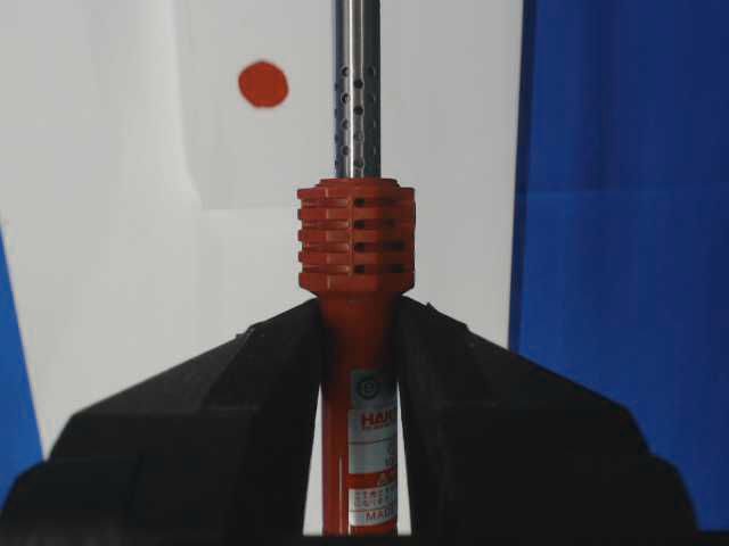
Operator: Could you estimate how far the spot at pixel (457, 104) is from the camera, in inches?
Robot: 13.0 inches
Operator: From where this photo was taken, how far away is the spot at pixel (42, 171), in inches?
Robot: 12.4 inches
Operator: Distance between the spot at pixel (42, 171) and the spot at pixel (322, 328) please
Answer in inches.
Robot: 8.5 inches
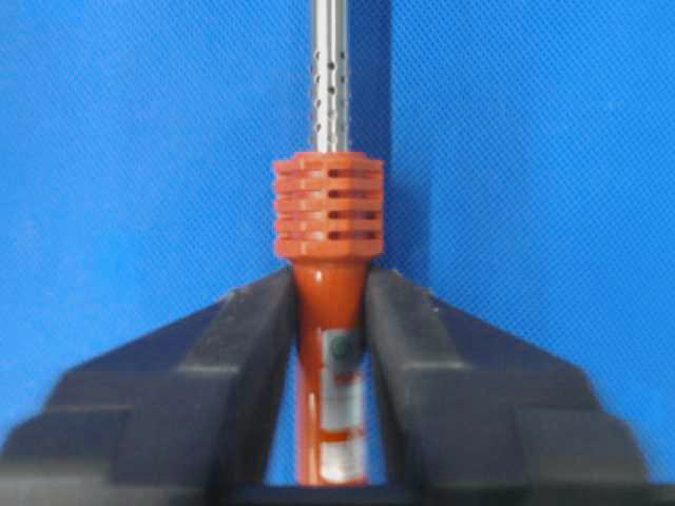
Operator: Could you estimate how far the spot at pixel (197, 228) is from the camera, in inches?
Robot: 6.4 inches
Operator: From where this photo was taken, how far away is the spot at pixel (330, 183), in inches?
Robot: 5.6 inches
Operator: Distance between the spot at pixel (197, 228) and the spot at pixel (612, 190) please
Answer in inches.
Robot: 3.8 inches
